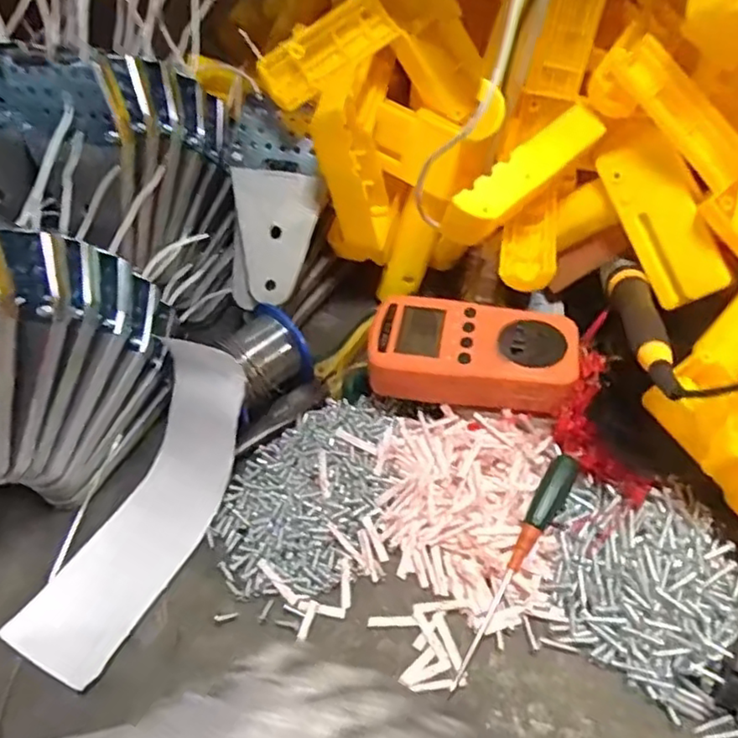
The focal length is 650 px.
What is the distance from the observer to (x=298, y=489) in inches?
15.52

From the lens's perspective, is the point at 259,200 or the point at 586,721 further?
the point at 259,200

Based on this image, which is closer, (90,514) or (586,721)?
(586,721)

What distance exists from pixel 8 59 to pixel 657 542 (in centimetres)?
46.6

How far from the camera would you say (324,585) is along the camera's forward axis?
0.367 m

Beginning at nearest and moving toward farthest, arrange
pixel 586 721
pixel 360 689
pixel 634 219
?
pixel 360 689 → pixel 586 721 → pixel 634 219

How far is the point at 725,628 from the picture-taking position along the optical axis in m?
0.333

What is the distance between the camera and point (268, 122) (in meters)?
0.438

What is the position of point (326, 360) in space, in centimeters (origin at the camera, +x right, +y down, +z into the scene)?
(-3.0, -0.6, 45.3)

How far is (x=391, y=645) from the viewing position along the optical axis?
0.347 metres

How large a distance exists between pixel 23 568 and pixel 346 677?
22.0cm

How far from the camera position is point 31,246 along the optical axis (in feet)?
1.039

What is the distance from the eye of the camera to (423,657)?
0.342 m

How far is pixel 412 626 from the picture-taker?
35.2 cm

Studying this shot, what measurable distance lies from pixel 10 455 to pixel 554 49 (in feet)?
1.348

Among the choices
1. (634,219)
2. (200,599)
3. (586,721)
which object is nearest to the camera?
(586,721)

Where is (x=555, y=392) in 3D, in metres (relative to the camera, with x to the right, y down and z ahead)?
(0.112, 0.014, 0.388)

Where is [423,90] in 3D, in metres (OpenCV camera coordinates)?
(0.038, -0.194, 0.452)

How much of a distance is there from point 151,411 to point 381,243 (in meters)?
0.195

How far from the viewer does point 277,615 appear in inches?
14.14

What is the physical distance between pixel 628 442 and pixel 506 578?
0.104m

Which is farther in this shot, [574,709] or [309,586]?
[309,586]

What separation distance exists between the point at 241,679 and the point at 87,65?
1.020 feet
